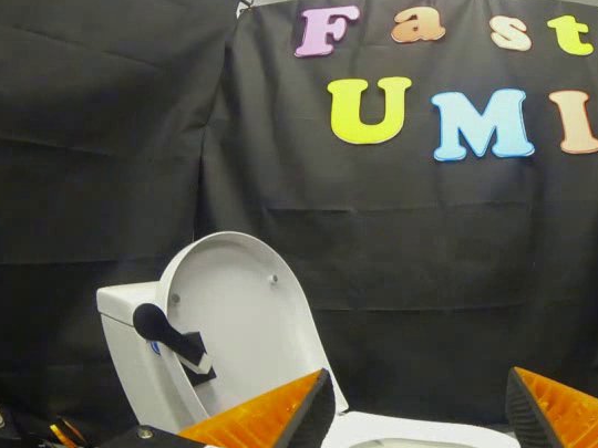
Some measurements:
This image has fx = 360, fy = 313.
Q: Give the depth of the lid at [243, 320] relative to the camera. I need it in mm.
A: The lid at [243, 320] appears at a camera distance of 579 mm.
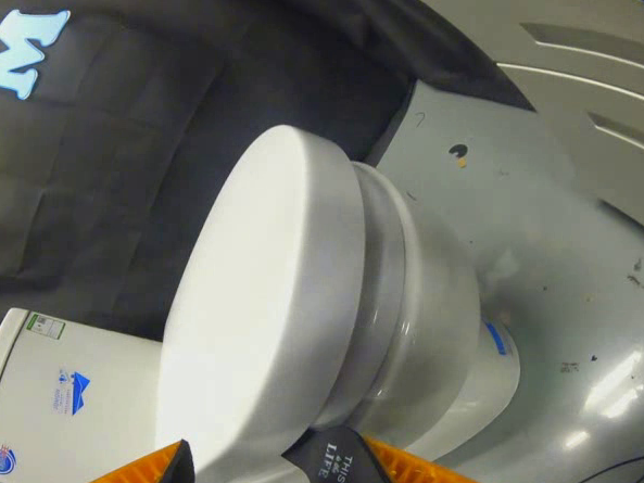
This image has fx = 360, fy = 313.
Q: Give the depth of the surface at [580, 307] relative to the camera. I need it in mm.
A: The surface at [580, 307] appears at a camera distance of 382 mm.
